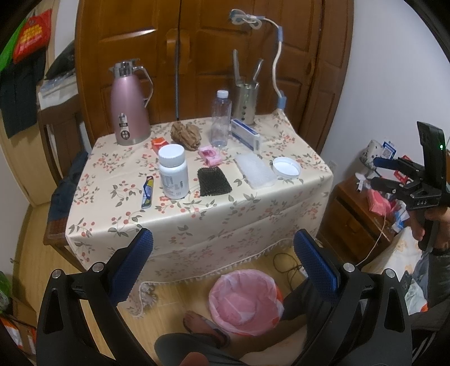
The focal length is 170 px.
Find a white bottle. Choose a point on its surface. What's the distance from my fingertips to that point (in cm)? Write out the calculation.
Where the fingertips would meet: pixel (222, 229), depth ≈ 13.1 cm
White bottle: pixel (172, 160), depth ≈ 30.7 cm
Forward = object depth - fingertip depth = 30.7 - 13.1 = 17.6 cm
Right of the fingertips ≈ -9.3 cm
Down from the fingertips ≈ -7.8 cm
Distance = √(forward² + right² + down²) = √(17.6² + (-9.3)² + (-7.8)²) = 21.4 cm
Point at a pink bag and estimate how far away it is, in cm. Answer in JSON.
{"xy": [246, 299], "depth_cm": 79.1}
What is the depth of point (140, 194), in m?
0.38
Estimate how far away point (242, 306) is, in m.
0.77
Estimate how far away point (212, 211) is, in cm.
37.0
